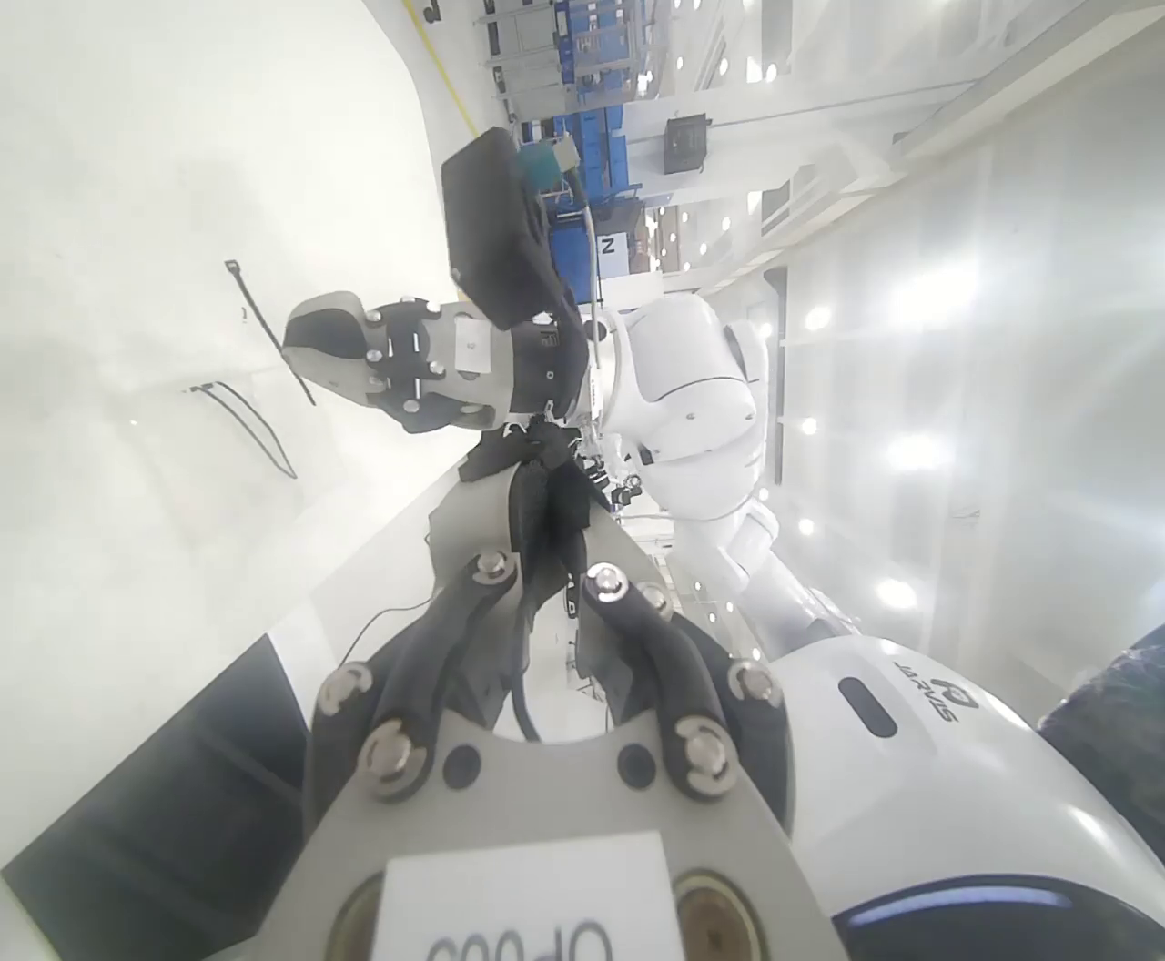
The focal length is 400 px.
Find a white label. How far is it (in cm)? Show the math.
Pixel: (592, 899)
Endpoints: (382, 896), (672, 896)
Size in the image = 672 - 382 = 290 px
Real size ≈ 3.4 cm
Depth = focal length × real size / size in the image = 400 × 3.4 / 290 = 4.7 cm
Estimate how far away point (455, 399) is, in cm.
22.8
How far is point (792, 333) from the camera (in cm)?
550.6
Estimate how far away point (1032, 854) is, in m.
0.293
